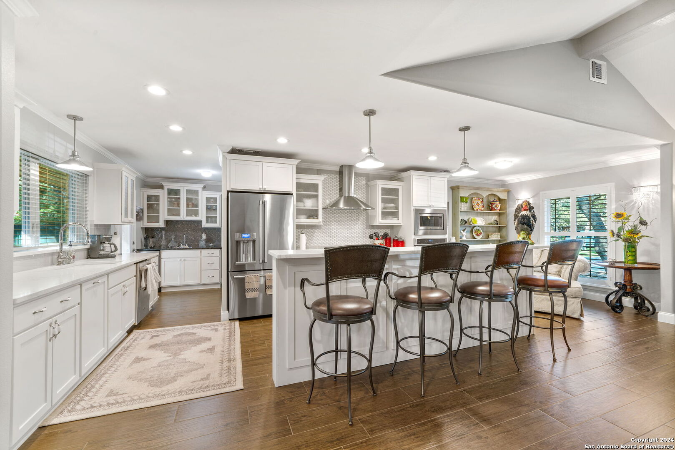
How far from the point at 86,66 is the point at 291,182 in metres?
2.77

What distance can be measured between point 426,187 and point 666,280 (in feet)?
11.7

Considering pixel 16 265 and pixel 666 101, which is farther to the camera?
pixel 666 101

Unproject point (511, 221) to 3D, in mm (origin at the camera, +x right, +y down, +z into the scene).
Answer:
(4133, -84, 6996)

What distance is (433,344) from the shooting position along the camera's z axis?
9.62 ft

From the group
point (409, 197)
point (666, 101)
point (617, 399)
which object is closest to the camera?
point (617, 399)

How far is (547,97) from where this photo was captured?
298cm

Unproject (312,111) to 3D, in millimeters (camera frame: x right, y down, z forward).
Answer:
(-255, -1172, 3055)

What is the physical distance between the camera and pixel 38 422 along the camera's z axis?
71.3 inches

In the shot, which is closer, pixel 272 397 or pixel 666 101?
pixel 272 397

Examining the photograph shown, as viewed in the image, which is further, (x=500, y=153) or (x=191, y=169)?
(x=191, y=169)

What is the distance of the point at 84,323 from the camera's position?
2.37 meters

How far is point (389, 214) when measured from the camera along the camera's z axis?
229 inches

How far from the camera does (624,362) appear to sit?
2.73m

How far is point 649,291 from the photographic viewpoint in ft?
15.5

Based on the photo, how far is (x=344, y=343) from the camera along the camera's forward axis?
2508mm

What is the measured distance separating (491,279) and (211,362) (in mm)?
2669

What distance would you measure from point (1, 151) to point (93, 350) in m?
1.88

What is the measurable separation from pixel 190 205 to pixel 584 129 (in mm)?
7091

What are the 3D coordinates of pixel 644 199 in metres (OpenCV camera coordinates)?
(4.97, -0.41, 4.78)

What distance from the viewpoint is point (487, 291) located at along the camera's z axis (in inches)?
99.3

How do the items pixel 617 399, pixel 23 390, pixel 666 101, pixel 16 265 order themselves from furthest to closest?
pixel 666 101 → pixel 16 265 → pixel 617 399 → pixel 23 390

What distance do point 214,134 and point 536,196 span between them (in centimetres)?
659
